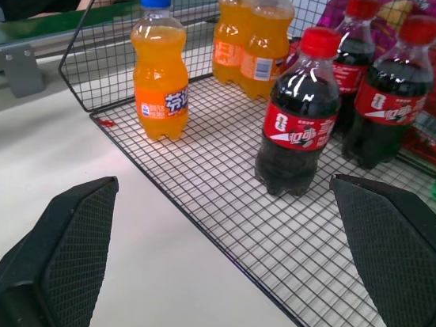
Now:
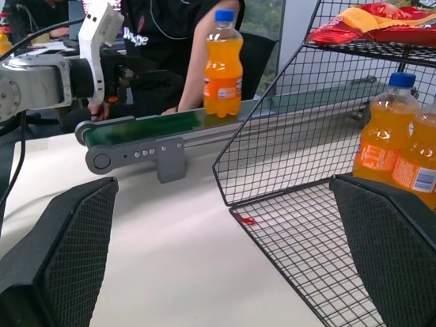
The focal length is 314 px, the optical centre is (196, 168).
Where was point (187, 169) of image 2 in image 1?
[47, 84]
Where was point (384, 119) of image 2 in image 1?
[231, 14]
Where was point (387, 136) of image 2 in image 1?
[235, 32]
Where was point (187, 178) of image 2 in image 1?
[47, 92]
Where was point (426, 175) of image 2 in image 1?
[263, 64]
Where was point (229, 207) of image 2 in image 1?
[90, 113]
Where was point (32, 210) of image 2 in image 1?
out of view
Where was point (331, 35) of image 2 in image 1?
out of view
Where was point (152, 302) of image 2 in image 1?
[2, 206]
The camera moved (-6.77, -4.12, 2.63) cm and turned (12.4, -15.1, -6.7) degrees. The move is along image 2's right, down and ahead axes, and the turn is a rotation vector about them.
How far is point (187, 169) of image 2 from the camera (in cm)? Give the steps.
In image 1: (47, 84)
Lens distortion: small
With the camera's turn undone = (47, 84) rotated by (-12.4, 15.1, 6.7) degrees = (148, 147)
Parallax in x = 148 - 187 = -39 px
Pixels from centre = 148 - 196 = -48 px
Depth = (focal length * move right - pixels from centre * move ahead) / parallax = (314 * (-6.77) - (-48) * 2.63) / (-39) = (-2125.78 - (-126.24)) / (-39) = -1999.54 / (-39) = 51.3 cm
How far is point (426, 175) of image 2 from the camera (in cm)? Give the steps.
In image 1: (263, 64)
Lens distortion: too large to triangulate
Depth ~ 37.2 cm
